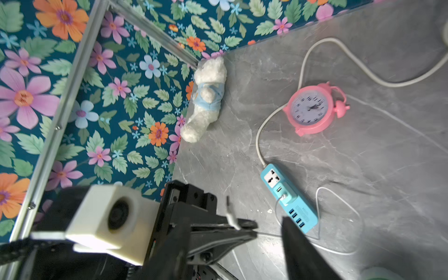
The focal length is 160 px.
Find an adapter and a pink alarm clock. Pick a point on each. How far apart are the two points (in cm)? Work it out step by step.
Adapter: at (296, 205), depth ≈ 35.4 cm
Pink alarm clock: at (310, 110), depth ≈ 37.2 cm
Gap in the image plane ≈ 20.7 cm
Depth gap = 37.2 − 35.4 = 1.8 cm
Straight-line distance = √(gap in the image plane² + depth gap²) = √(20.7² + 1.8²) = 20.8 cm
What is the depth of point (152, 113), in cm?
68.6
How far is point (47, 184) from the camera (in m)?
0.479
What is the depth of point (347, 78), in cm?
37.5
